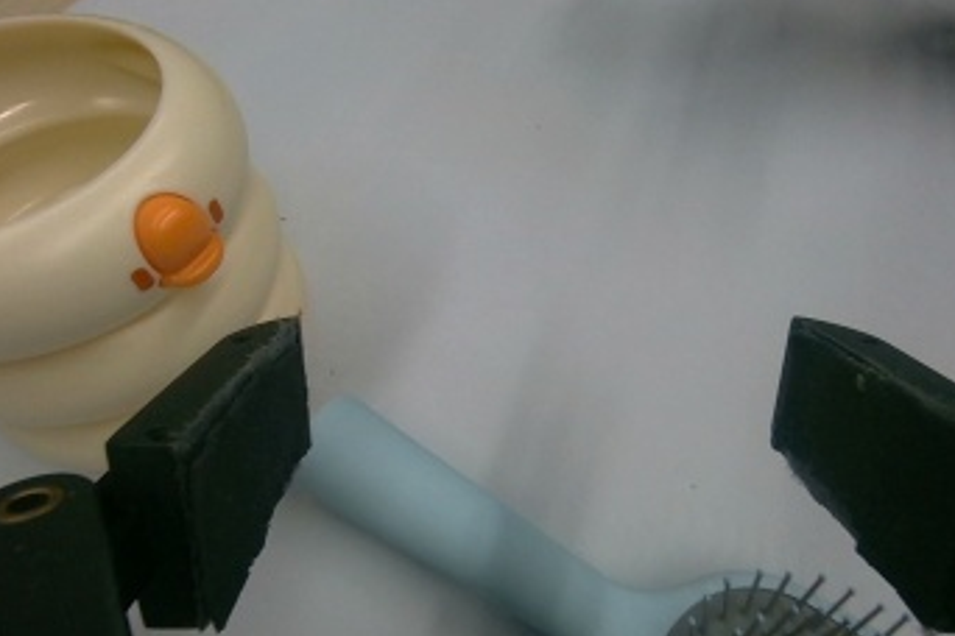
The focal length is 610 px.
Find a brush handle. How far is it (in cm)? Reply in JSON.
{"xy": [378, 481], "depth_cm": 16.9}
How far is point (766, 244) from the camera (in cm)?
25.2
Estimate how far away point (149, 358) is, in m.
0.152
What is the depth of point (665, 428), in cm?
20.5
